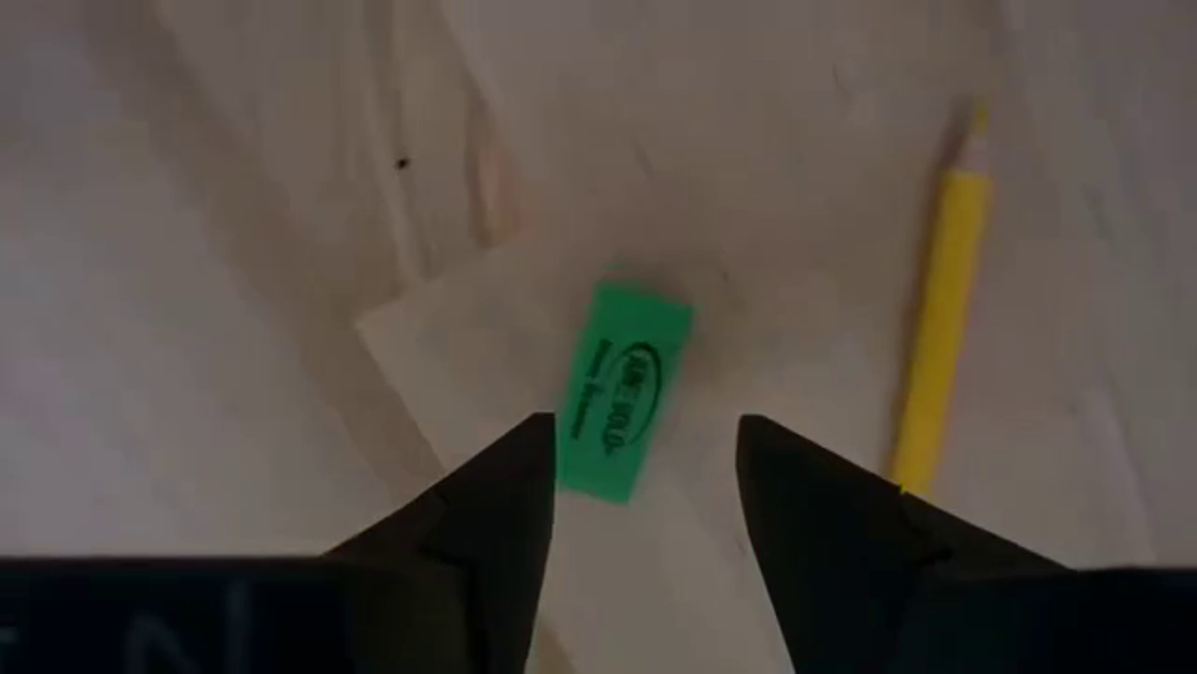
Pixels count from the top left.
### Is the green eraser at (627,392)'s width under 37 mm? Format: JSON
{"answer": true}

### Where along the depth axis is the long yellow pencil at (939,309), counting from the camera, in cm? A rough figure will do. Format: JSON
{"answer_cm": 12}

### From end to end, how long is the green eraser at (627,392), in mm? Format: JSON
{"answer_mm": 47}

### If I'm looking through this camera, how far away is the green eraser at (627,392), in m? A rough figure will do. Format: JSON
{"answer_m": 0.12}

